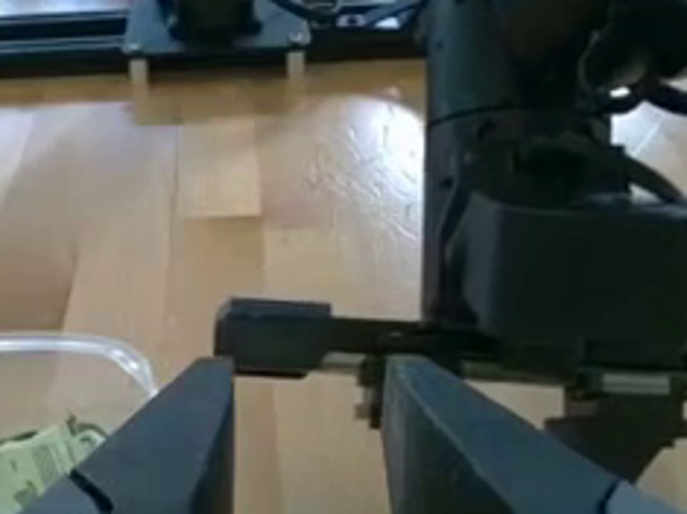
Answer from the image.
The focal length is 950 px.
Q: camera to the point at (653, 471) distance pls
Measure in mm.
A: 371
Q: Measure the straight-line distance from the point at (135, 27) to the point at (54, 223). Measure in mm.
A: 217
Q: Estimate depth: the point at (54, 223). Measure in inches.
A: 19.5
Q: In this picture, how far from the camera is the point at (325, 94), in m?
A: 0.634
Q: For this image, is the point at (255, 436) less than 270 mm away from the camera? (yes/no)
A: No.
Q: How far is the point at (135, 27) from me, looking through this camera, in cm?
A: 65.8
